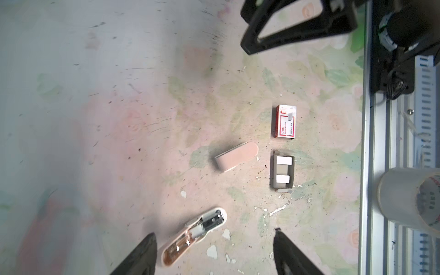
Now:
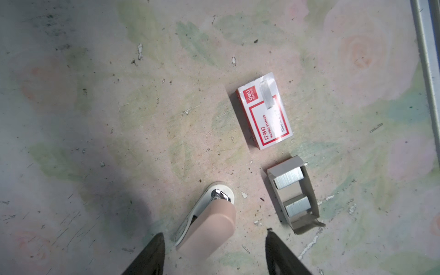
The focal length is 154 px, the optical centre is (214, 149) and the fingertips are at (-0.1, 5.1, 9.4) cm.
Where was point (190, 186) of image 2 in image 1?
[233, 138]
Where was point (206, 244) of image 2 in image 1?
[238, 157]
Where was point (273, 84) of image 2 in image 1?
[294, 113]
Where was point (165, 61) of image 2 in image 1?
[252, 78]
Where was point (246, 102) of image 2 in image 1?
[280, 112]
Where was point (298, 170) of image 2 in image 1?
[290, 158]
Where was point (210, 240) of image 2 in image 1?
[241, 155]
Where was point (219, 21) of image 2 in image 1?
[282, 77]
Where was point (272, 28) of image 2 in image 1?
[302, 92]
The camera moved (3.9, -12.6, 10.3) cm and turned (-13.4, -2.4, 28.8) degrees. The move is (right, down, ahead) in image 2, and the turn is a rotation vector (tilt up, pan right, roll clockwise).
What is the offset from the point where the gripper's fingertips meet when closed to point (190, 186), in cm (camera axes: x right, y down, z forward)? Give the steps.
Match in image 1: (233, 138)
Lens distortion: small
Corrected for the turn = (233, 138) rotated by (13.4, 2.4, -28.8) degrees = (223, 92)
Disparity in y = 92 - 186 = -94 px
Pixels from centre = 92 - 149 = -57 px
Depth = (focal length * move down - pixels from centre * move ahead) / disparity = (154 * (-12.6) - (-57) * 10.3) / (-94) = (-1940.4 - (-587.1)) / (-94) = -1353.3 / (-94) = 14.4 cm
Right of the camera ~ -2.2 cm
Down from the camera ~ 3.2 cm
Offset = (right, down, depth) - fingertips = (-2.2, 3.2, 14.4) - (-0.1, 5.1, 9.4) = (-2.1, -1.9, 5.0) cm
Is that point where the fingertips would close? no
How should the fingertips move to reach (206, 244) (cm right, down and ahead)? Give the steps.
Match in image 1: (238, 157)
Lens distortion: small
Corrected for the turn = (238, 157) rotated by (13.4, 2.4, -28.8) degrees = (237, 107)
Disparity in y = 107 - 244 = -137 px
Pixels from centre = 107 - 149 = -42 px
Depth = (focal length * move down - pixels from centre * move ahead) / disparity = (154 * (-12.6) - (-42) * 10.3) / (-137) = (-1940.4 - (-432.6)) / (-137) = -1507.8 / (-137) = 11.0 cm
Right of the camera ~ -0.6 cm
Down from the camera ~ 6.3 cm
Offset = (right, down, depth) - fingertips = (-0.6, 6.3, 11.0) - (-0.1, 5.1, 9.4) = (-0.5, 1.2, 1.6) cm
Is that point where the fingertips would close? maybe
